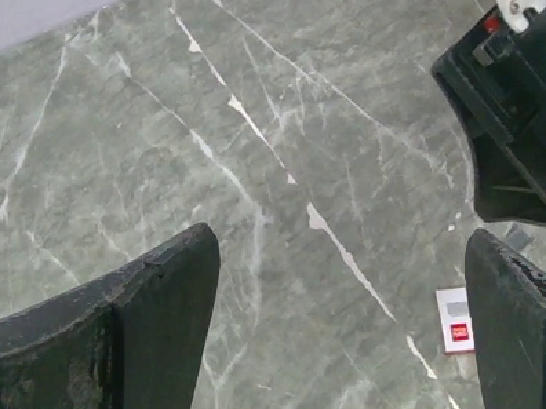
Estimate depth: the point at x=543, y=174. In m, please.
0.261 m
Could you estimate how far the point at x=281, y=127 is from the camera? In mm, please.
451 mm
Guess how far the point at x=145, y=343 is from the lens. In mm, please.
106 mm
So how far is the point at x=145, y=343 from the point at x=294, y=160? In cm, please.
33.7 cm
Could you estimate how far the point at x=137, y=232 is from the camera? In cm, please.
42.7 cm
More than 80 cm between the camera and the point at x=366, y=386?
No
